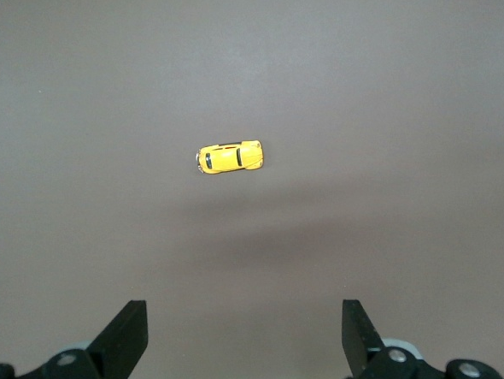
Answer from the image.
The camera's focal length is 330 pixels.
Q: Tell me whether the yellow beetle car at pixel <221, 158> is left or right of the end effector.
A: Left
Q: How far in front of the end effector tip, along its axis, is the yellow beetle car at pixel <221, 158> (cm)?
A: 37.7 cm
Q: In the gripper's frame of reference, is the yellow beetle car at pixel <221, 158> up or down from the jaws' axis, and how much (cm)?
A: Up 6.4 cm
